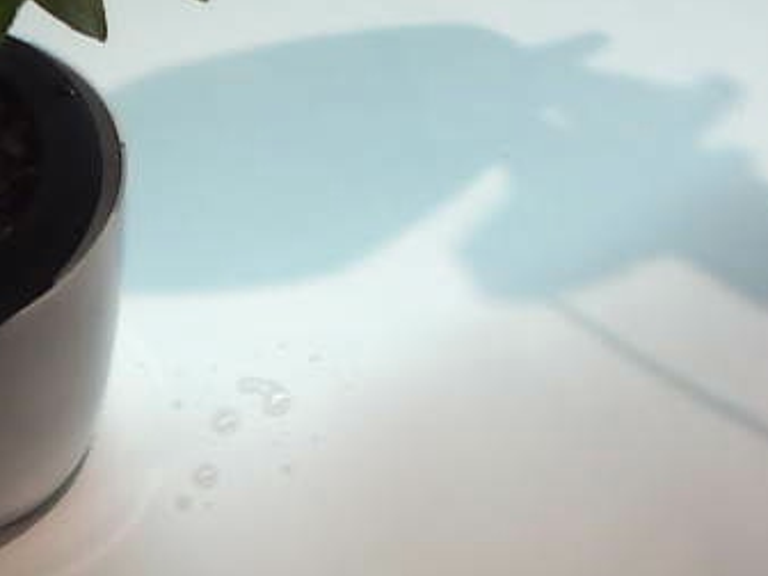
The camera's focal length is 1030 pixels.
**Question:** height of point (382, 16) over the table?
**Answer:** 0.0 cm

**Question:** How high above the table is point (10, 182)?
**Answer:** 12.8 cm

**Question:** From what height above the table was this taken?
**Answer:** 32.2 cm

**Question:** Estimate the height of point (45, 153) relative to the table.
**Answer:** 13.0 cm

